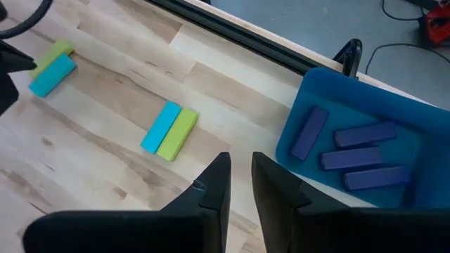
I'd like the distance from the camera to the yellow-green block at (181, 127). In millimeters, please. 321 millimeters
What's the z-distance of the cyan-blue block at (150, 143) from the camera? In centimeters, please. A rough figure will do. 32 centimeters
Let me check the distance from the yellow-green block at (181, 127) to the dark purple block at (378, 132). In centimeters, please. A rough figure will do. 26 centimeters
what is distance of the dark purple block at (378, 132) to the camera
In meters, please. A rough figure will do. 0.30 meters
